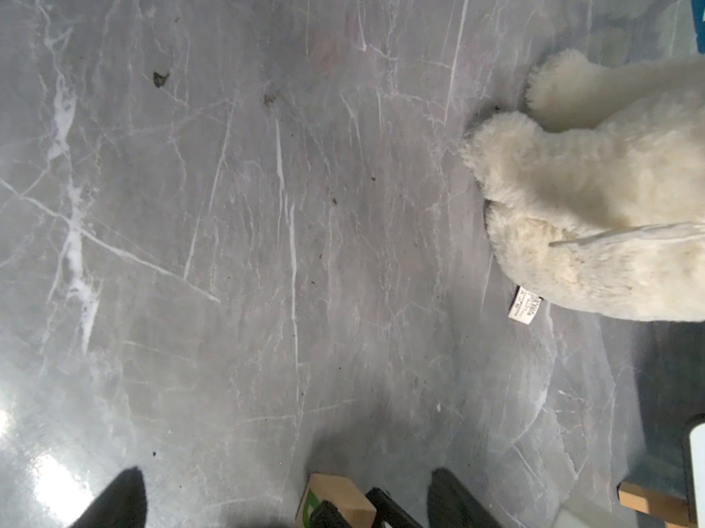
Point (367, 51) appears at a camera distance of 22 centimetres.
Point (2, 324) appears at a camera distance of 14 centimetres.
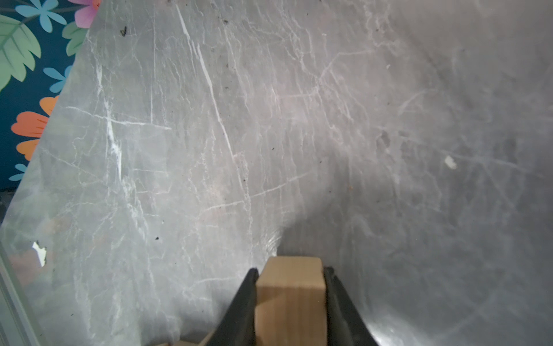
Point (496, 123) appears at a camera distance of 8 centimetres.
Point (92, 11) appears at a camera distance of 18 centimetres.
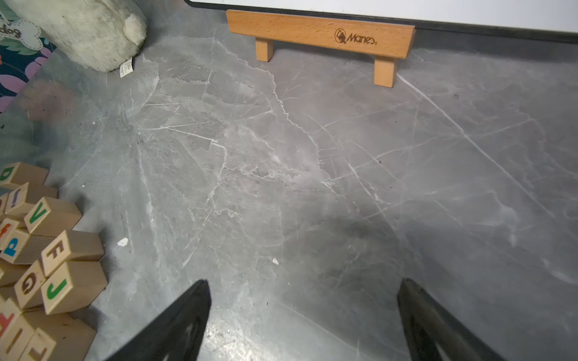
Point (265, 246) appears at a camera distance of 18 centimetres.
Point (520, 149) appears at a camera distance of 16 centimetres.
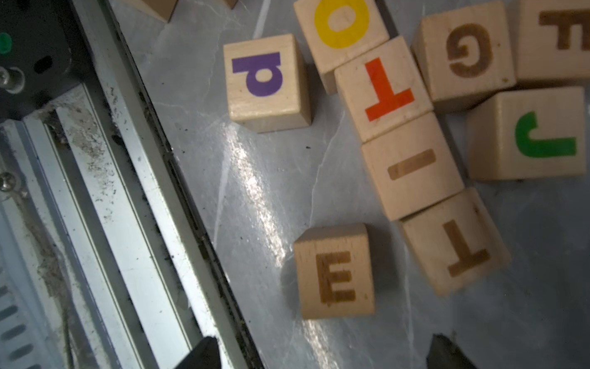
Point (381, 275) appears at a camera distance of 13 centimetres.
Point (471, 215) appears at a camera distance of 10 centimetres.
